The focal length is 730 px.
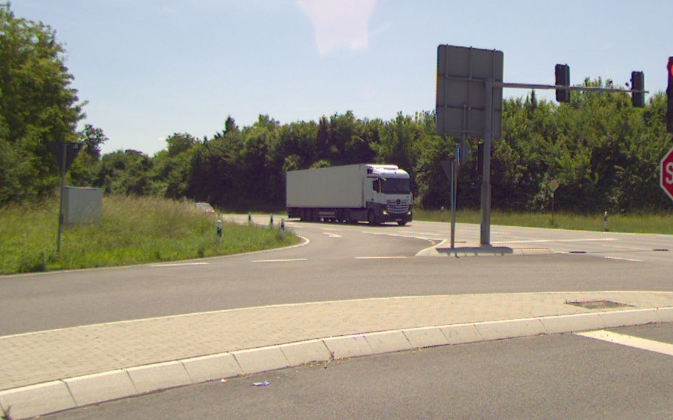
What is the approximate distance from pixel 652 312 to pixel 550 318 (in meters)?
1.76

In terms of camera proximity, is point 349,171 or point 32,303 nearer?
point 32,303

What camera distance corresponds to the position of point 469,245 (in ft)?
71.6

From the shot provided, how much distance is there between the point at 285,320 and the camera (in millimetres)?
7873

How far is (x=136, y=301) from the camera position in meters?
10.8

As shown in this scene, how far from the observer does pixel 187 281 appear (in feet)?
42.0

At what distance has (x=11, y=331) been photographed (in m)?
7.59

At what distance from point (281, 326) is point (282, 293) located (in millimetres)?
3915

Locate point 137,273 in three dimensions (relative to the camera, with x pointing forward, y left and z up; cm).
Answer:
(1417, 383, -119)

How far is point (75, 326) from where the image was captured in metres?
7.89

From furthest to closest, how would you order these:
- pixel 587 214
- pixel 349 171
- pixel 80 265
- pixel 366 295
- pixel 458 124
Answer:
pixel 349 171 > pixel 587 214 > pixel 458 124 > pixel 80 265 > pixel 366 295

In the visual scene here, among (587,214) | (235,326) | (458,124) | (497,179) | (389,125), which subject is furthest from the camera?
(389,125)

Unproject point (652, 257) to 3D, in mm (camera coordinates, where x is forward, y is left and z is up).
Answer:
(18854, -8330, -1207)

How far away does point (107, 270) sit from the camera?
15.1 metres

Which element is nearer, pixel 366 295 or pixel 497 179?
pixel 366 295

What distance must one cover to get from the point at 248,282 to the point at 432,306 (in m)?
4.82

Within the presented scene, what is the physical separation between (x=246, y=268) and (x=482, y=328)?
793cm

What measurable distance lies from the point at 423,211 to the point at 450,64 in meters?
35.7

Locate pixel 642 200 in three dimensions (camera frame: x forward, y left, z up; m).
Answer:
(52.72, -22.54, 0.72)

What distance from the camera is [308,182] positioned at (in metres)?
57.2

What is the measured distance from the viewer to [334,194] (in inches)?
2092

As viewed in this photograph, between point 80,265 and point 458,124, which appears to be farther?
point 458,124

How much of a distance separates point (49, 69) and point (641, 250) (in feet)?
71.3
